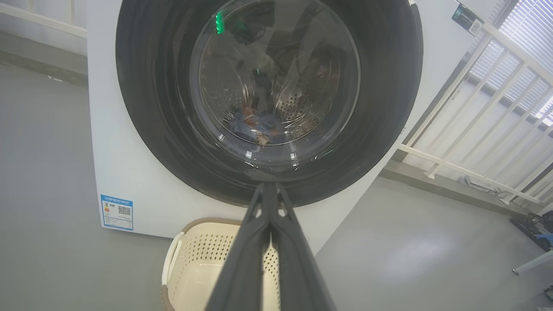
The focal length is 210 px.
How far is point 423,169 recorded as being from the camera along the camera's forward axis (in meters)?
1.575

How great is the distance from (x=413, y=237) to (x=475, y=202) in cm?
104.2

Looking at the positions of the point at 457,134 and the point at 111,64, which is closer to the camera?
the point at 111,64

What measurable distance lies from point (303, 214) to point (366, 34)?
1.318 ft

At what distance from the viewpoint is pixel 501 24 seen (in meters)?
1.037

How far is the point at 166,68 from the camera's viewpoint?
0.318 metres

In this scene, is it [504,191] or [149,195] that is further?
[504,191]

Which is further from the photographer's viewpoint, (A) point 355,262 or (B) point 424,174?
(B) point 424,174

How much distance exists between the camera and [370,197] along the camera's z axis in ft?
3.649

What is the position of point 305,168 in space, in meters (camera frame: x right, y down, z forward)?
(0.060, 0.036, 0.435)

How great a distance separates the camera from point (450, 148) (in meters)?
1.477

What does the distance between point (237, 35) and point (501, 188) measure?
245.5 cm

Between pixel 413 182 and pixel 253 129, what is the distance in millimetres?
1373

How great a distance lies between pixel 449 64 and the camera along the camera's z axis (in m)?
0.363

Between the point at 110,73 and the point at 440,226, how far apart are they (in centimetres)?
149.5

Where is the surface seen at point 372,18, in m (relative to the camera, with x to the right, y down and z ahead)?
(0.138, -0.191, 0.296)

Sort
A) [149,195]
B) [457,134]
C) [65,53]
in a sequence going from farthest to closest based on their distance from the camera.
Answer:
[457,134], [65,53], [149,195]

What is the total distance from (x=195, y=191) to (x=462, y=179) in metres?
2.043

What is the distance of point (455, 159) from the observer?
5.031 feet

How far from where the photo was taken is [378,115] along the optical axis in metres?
0.372

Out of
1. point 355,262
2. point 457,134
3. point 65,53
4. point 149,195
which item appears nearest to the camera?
point 149,195

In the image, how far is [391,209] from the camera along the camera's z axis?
1093mm

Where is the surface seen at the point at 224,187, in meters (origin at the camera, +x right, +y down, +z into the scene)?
(-0.101, 0.072, 0.412)
